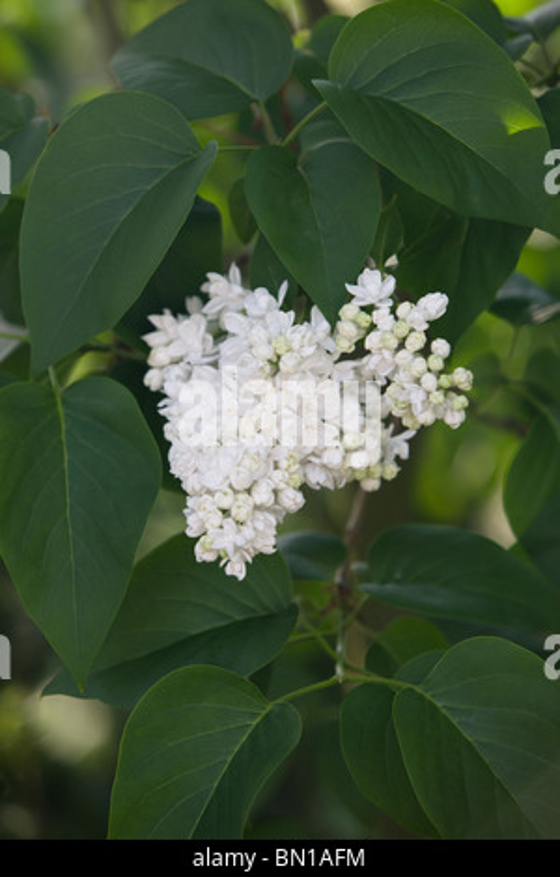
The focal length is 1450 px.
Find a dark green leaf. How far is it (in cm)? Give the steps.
Location: (103, 215)
Endpoints: (34, 370), (155, 97)
Span in pixels = √((155 − 34)² + (370 − 97)²) = 299 px
Physical span ≈ 10.2 cm
Distance from the camera = focal length × physical span / span in pixels = 1450 × 10.2 / 299 = 49.5 cm
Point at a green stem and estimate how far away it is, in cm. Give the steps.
Location: (308, 689)
Endpoints: (275, 702), (338, 680)
Span in pixels = √((338 − 275)² + (702 − 680)²) = 67 px
Physical span ≈ 2.5 cm
Distance from the camera = focal length × physical span / span in pixels = 1450 × 2.5 / 67 = 54.1 cm
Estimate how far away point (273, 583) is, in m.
0.572
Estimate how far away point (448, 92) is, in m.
0.507
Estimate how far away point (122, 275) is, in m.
0.497
